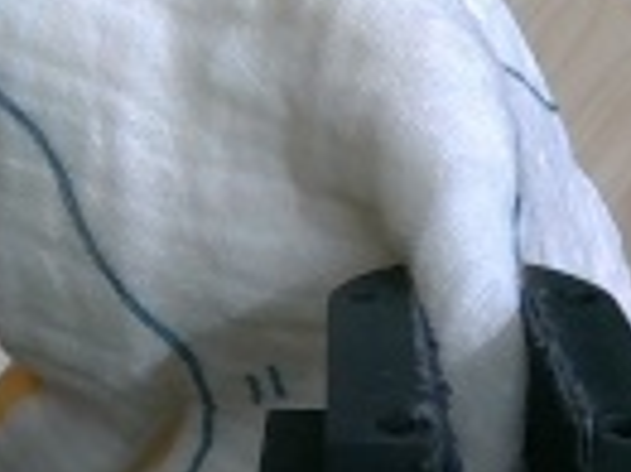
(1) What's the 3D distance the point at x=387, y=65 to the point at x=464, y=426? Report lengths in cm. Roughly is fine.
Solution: 3 cm
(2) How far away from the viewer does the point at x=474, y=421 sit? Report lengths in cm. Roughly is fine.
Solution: 9 cm
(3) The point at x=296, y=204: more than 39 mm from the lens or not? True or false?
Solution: True
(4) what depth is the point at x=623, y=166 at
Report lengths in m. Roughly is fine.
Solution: 0.44 m
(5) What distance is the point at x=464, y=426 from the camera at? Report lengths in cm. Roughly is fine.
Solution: 9 cm
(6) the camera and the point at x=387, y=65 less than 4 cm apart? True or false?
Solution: False
